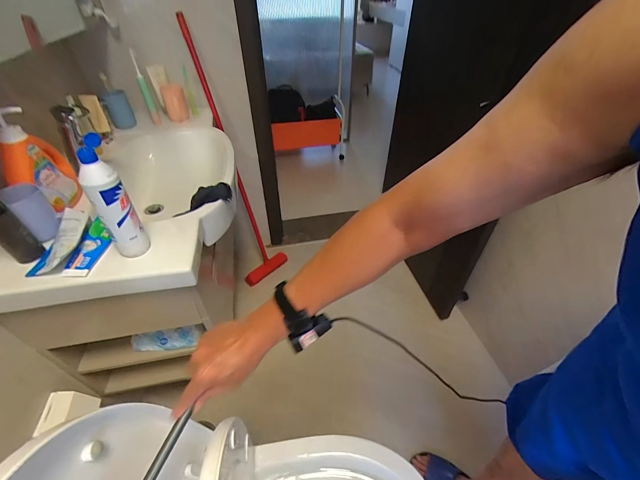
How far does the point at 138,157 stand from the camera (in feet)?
3.38

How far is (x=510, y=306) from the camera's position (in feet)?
3.79

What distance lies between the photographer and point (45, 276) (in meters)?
0.58

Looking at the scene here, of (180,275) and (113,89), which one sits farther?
(113,89)

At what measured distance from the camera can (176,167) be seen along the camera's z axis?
42.99 inches

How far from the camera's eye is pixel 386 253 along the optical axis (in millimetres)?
384

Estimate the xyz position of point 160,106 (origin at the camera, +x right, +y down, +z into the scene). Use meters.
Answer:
(-0.613, -0.515, 1.142)

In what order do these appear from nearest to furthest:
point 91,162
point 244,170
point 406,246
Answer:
point 406,246
point 91,162
point 244,170

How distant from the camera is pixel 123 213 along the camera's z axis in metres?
0.56

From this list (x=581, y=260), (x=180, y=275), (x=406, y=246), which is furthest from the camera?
(x=581, y=260)

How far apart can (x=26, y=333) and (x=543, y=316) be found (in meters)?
1.55

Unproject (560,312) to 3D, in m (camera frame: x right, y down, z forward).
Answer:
(0.870, 0.262, 1.075)

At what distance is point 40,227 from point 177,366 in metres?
0.54

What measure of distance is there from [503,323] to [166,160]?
4.678 feet

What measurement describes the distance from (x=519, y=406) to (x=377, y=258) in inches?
24.04

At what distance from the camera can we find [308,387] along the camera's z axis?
1.13 meters

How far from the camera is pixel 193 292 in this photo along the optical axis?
0.68m

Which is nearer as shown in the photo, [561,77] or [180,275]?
[561,77]

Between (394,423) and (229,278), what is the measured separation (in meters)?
0.93

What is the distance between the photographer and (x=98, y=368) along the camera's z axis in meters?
0.81

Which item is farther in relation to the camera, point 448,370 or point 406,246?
point 448,370

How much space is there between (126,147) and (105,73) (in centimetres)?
28.4

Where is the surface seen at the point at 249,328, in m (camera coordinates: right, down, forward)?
(-0.100, 0.124, 0.419)
